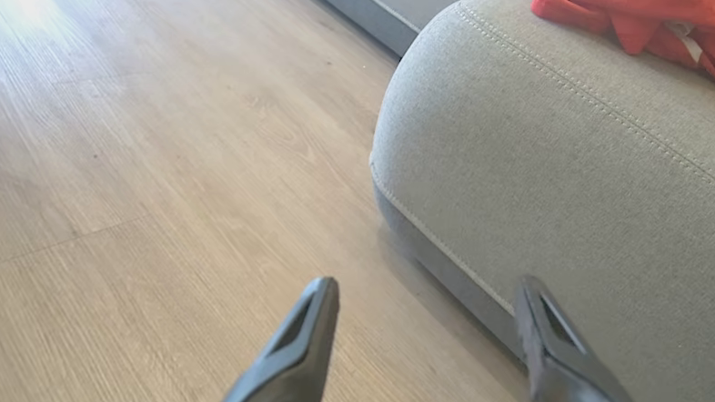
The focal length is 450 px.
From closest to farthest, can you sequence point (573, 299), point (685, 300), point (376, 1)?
point (685, 300)
point (573, 299)
point (376, 1)

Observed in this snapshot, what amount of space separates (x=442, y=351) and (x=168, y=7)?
2.867 feet

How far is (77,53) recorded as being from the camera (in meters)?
0.81

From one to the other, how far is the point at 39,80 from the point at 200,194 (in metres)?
0.32

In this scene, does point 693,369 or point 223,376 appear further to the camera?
point 223,376

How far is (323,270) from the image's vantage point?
1.933 feet

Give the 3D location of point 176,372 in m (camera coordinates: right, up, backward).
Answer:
(-0.177, -0.171, -0.465)

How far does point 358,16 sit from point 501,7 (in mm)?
720

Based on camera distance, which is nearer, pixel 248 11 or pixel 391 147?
pixel 391 147

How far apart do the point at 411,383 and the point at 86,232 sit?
0.41 meters

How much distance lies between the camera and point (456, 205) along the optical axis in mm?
459

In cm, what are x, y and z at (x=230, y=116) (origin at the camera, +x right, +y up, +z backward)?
(-20.2, 13.5, -78.3)

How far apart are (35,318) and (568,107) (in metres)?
0.54

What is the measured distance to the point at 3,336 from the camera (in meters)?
0.46

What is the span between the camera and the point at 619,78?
352 mm

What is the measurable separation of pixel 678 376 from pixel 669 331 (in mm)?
43

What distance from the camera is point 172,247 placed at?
57.2 cm

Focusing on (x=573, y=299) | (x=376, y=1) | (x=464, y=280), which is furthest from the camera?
(x=376, y=1)

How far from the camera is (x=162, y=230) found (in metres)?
0.59

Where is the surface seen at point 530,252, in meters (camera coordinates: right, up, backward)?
(0.165, -0.049, -0.406)

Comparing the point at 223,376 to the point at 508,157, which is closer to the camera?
the point at 508,157

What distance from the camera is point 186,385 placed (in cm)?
45.6

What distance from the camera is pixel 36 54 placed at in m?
0.79
